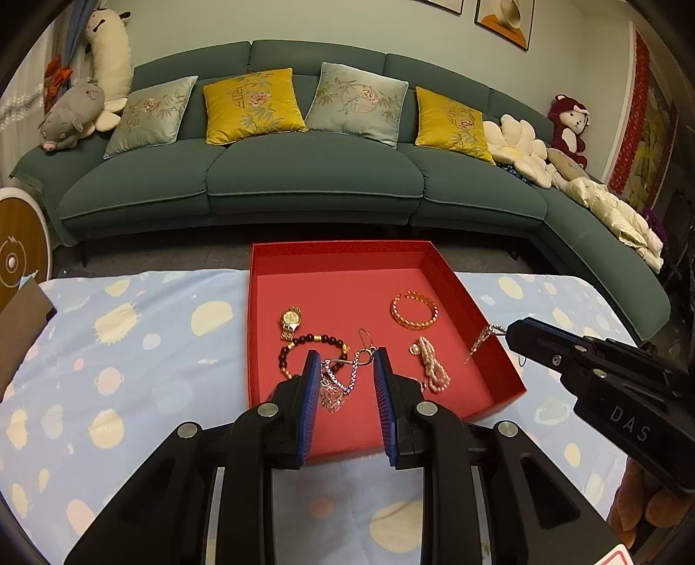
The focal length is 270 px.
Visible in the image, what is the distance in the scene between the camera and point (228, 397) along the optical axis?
0.710 ft

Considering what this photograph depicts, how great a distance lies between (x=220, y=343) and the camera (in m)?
0.26

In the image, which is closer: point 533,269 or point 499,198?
point 499,198

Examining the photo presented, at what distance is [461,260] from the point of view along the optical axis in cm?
115.5

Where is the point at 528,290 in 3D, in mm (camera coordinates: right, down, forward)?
(319, -2, 403)

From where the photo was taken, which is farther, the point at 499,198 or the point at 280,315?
the point at 499,198

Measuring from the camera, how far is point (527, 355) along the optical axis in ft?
0.38

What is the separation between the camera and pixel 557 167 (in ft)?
4.09

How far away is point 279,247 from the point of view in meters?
0.32

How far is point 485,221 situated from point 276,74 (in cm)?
111.4

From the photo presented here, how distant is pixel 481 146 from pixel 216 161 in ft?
3.83

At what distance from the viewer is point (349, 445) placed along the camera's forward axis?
203 mm

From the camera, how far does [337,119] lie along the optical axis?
3.216 feet

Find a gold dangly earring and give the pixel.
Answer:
(480, 340)

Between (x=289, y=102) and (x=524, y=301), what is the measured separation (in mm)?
1134

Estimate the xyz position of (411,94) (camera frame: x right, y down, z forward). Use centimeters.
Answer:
(31.8, -100.9, 107.6)

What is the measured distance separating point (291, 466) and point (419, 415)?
0.04m

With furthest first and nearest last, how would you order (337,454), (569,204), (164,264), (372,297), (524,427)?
(569,204)
(164,264)
(372,297)
(524,427)
(337,454)
